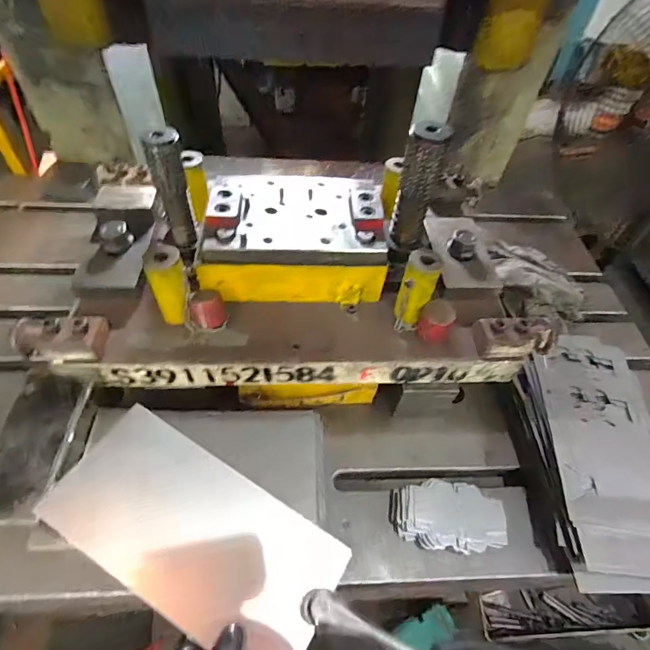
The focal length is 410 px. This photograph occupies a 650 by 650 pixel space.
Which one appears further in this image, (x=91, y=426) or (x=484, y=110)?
(x=484, y=110)

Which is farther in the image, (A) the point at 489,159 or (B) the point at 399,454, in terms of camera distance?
(A) the point at 489,159

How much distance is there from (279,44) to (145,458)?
1.239 feet

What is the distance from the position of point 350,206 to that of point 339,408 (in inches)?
11.34

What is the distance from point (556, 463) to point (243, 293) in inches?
17.66

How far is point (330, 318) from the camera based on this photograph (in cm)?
53.0

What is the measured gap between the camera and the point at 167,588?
1.089ft

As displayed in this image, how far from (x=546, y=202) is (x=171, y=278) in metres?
1.079

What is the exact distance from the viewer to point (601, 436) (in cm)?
52.8

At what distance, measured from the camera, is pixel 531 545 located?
0.499 m

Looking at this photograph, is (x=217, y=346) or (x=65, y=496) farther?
(x=217, y=346)

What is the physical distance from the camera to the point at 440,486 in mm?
500

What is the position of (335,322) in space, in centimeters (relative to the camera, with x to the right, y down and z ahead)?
(1.3, -0.3, 52.5)

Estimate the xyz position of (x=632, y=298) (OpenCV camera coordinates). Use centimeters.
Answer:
(167.2, -14.5, 221.9)

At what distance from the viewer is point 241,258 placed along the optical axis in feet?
1.594

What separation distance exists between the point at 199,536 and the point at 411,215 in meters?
0.445

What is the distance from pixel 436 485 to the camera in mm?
501

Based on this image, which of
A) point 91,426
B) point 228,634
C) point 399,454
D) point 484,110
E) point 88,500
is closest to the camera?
point 228,634

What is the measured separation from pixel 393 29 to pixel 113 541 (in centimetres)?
47.2

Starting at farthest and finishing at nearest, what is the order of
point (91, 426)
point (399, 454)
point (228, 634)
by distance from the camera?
point (399, 454)
point (91, 426)
point (228, 634)

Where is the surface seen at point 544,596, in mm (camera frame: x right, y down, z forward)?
(377, 466, 693)

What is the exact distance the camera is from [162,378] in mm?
500

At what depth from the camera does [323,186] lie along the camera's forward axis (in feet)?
1.883
